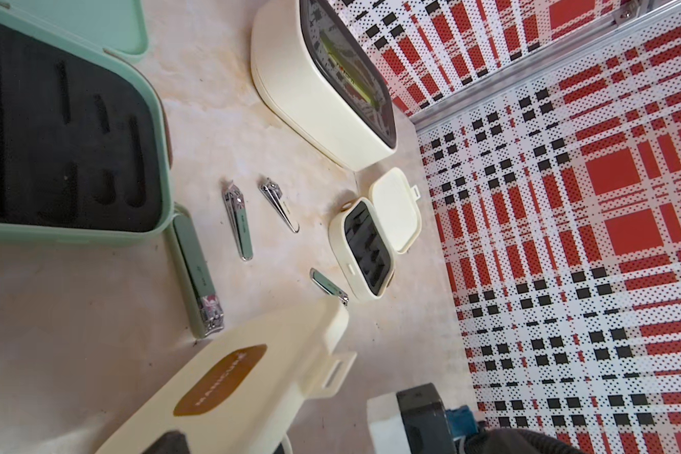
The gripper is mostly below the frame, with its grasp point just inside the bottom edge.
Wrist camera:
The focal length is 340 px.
the green-handled clipper at x=203, y=306 camera depth (cm):
23
the lid at x=394, y=198 offset from gripper (L/R) (cm):
right 9
the green-handled clipper at x=203, y=306 offset left or right of the jaws (cm):
left 8
the lid at x=394, y=198 depth value (cm):
52
